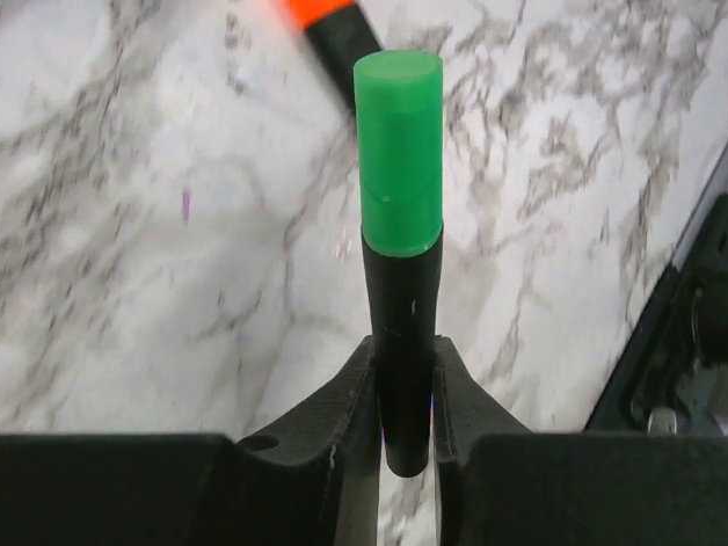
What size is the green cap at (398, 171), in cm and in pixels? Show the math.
True size ~ 3.6 cm
Endpoints: (398, 51), (398, 256)
Size in pixels = 256 - 51 = 205 px
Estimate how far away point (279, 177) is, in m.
0.198
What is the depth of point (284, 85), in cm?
20.0
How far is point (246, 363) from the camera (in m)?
0.190
